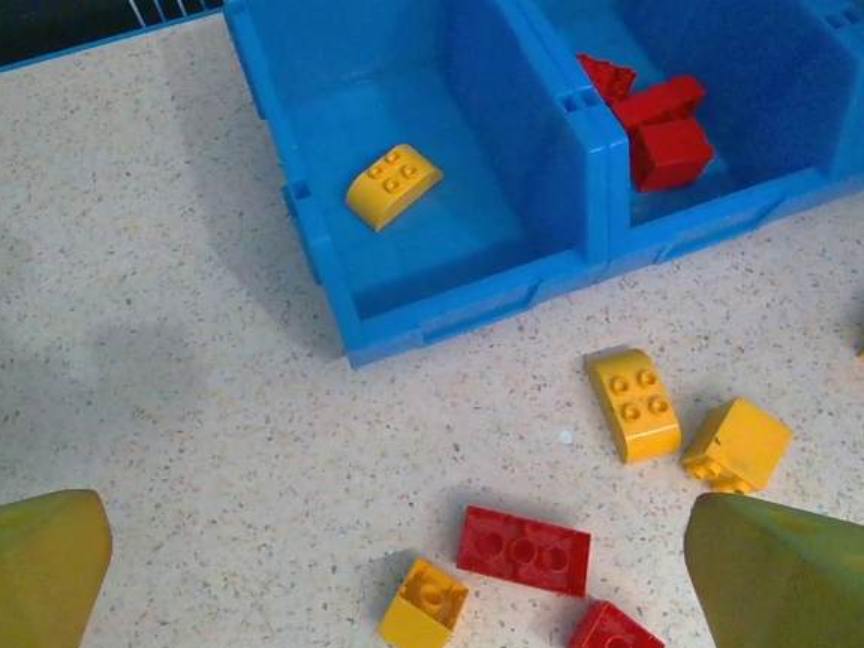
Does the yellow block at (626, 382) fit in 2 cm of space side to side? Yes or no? No.
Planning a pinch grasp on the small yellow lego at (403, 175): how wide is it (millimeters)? 37
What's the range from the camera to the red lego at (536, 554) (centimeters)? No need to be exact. 29
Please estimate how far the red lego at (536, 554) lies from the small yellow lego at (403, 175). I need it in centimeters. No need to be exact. 24
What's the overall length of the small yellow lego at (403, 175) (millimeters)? 58
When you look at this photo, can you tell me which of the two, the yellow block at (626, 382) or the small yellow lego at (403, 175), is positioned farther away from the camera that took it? small yellow lego
